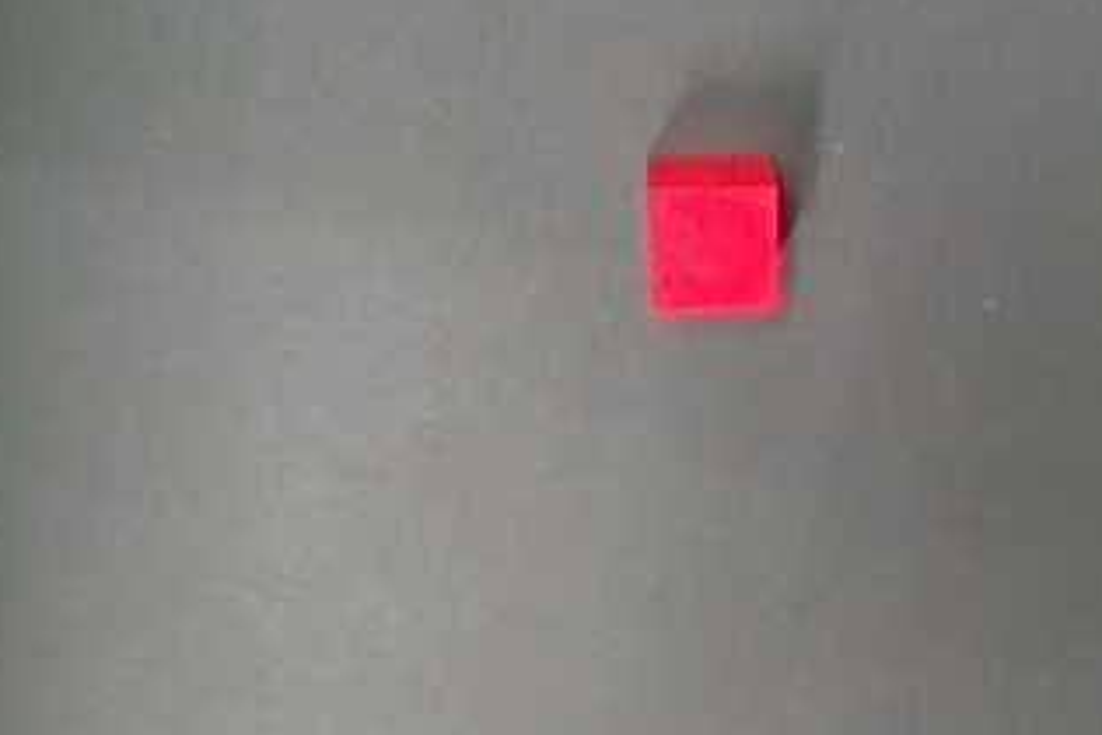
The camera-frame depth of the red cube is 14.4 in.
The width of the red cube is 1.4 in.
